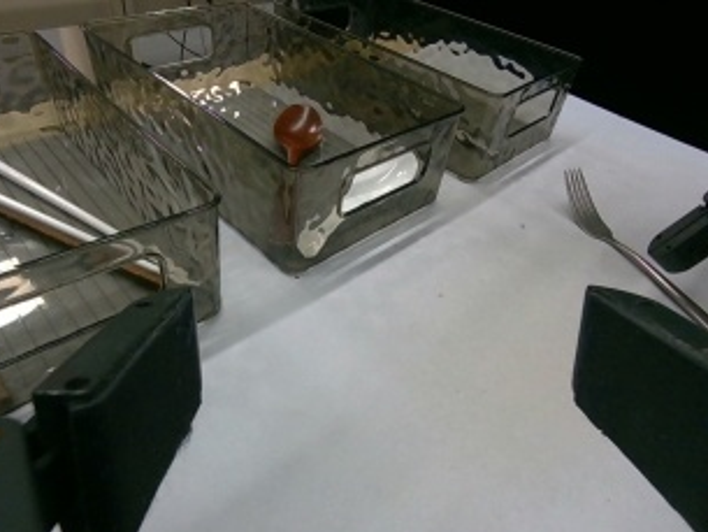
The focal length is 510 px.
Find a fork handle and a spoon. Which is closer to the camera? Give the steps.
Fork handle: at (681, 298), depth ≈ 34.0 cm
Spoon: at (298, 121), depth ≈ 40.3 cm
Compare the depths: 34.0 < 40.3
Closer to the camera: fork handle
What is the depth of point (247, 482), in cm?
21.7
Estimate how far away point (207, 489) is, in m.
0.212
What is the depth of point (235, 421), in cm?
23.7
